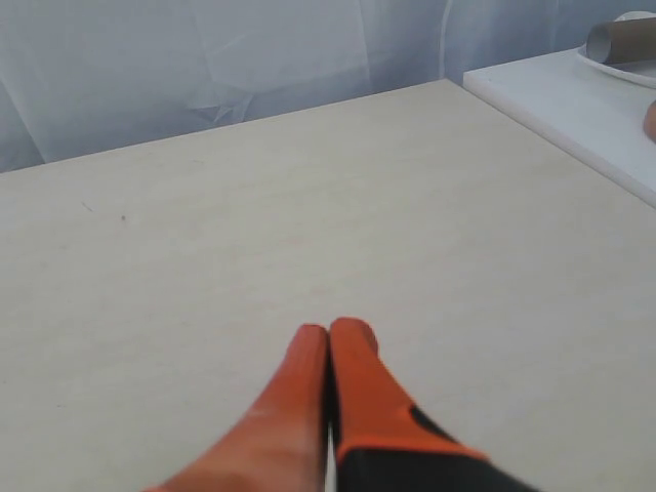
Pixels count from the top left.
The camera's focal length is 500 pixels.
How far is pixel x=517, y=359 from me, looking through this camera (inches)? Roughly is fine.
13 inches
How much farther into the scene does pixel x=513, y=138 lie than pixel x=590, y=447 (inches)? Roughly is fine.
11 inches
Range to pixel x=490, y=371 (inches)? Roughly is fine.
13 inches
Depth estimate for pixel x=122, y=340, please. [inches] Roughly is fine.
15 inches
How much distance separates the camera from pixel x=69, y=293 (inches)? Roughly is fine.
16 inches
Work out how far pixel x=118, y=475 is from pixel x=122, y=340. [inches] Roughly is fine.
4 inches
